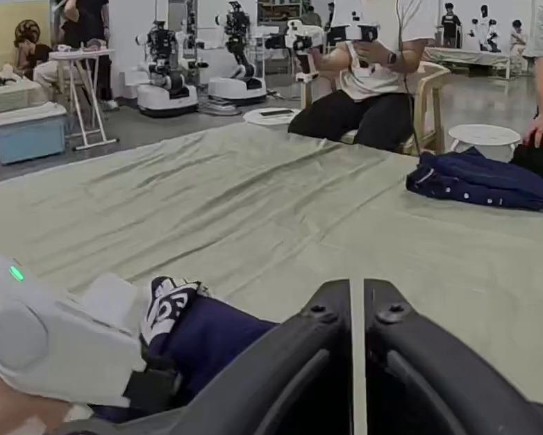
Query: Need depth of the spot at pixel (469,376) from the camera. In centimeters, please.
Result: Looks like 6.9 centimeters.
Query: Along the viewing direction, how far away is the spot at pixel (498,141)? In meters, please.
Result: I'd say 1.298 meters.
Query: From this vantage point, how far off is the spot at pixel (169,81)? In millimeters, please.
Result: Somewhere near 3711 millimeters.
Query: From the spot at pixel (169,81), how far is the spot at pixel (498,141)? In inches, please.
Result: The distance is about 127.4 inches.
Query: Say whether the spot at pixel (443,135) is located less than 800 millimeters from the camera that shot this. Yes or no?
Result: no
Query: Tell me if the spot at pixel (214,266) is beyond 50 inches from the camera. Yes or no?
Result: no
